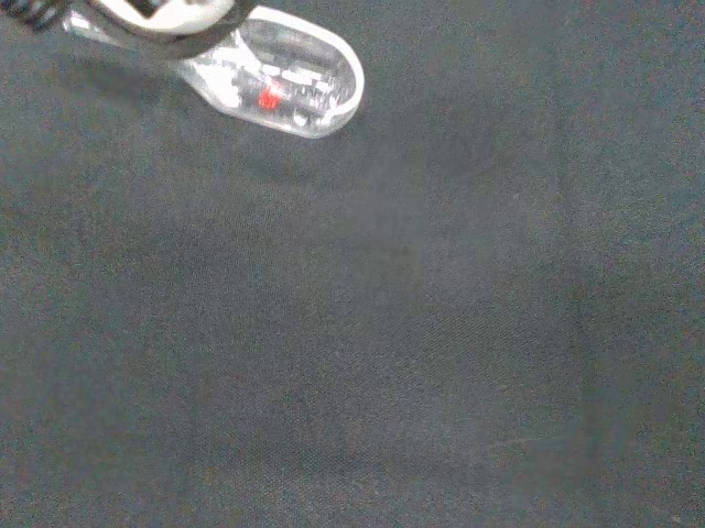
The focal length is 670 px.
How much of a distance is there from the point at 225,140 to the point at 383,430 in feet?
0.384

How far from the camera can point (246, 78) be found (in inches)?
9.73

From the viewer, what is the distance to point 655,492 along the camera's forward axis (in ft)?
0.665

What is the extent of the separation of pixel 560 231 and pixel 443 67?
0.268 ft

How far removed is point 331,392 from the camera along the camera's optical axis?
20.6 centimetres

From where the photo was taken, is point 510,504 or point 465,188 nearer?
point 510,504

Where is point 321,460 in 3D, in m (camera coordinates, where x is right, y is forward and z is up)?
(-0.010, 0.197, -0.057)

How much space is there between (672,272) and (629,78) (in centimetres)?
8.7

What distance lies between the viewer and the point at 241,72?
0.810 feet

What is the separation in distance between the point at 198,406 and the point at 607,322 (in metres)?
0.135

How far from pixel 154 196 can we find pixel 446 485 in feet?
0.437

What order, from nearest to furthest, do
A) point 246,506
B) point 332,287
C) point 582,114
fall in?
point 246,506, point 332,287, point 582,114

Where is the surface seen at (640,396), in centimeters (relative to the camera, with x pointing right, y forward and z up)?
(9.0, 21.5, -4.2)

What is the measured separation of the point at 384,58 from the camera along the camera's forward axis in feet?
0.875

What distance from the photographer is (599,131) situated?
26.1cm

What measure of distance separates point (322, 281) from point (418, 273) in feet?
0.107

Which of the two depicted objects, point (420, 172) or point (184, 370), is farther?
point (420, 172)

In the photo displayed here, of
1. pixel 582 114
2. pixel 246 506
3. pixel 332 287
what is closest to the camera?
pixel 246 506

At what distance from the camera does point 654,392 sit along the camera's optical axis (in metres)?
0.216

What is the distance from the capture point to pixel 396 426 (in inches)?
8.00

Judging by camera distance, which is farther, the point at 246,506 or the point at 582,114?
the point at 582,114

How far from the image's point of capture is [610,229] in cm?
24.2

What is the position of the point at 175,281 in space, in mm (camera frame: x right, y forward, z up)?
(-58, 217, -5)
